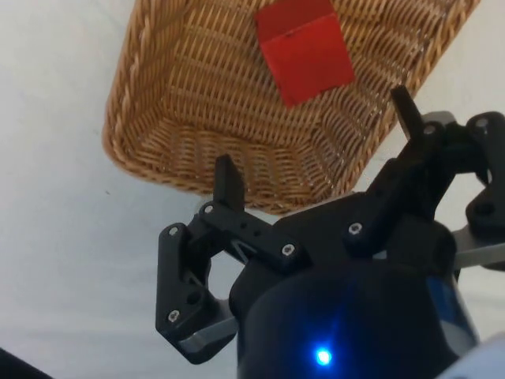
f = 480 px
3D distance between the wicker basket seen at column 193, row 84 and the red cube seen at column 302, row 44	0.106 m.
